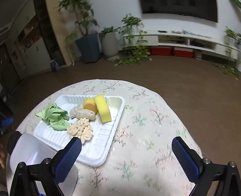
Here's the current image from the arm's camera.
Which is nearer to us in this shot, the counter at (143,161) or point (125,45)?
The counter at (143,161) is in front.
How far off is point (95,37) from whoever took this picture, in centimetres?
Around 171.4 centimetres.
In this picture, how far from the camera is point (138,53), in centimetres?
Roughly 155.8 centimetres.
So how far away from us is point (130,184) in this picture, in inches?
It's 6.2 inches away.
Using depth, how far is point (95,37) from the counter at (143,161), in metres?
Looks like 2.007 metres.
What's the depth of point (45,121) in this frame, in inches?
About 11.7 inches from the camera.
